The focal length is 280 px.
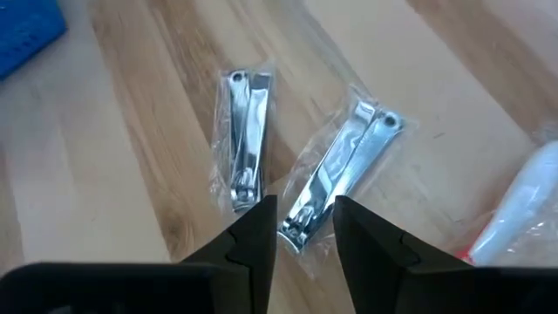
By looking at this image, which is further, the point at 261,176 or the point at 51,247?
the point at 51,247

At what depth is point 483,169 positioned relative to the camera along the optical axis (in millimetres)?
118

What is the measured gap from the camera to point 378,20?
0.145 m

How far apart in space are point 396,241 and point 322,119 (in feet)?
0.267

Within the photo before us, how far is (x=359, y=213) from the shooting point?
0.288 ft

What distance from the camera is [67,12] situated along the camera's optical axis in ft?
0.675

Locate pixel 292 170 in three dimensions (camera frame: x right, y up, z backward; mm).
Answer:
(7, -6, -138)

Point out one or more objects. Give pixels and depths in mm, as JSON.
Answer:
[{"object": "wooden table", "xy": [131, 174], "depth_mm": 160}]

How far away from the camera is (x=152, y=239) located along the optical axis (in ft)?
0.485

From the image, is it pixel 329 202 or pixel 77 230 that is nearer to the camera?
pixel 329 202

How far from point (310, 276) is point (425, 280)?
0.081 metres

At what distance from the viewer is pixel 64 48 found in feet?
0.650

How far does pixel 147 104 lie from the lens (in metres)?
0.169

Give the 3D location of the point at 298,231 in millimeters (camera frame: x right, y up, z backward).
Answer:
(9, -34, -130)

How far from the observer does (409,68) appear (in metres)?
0.135

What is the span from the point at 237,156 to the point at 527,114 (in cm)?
13.0

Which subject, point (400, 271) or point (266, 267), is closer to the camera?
point (400, 271)
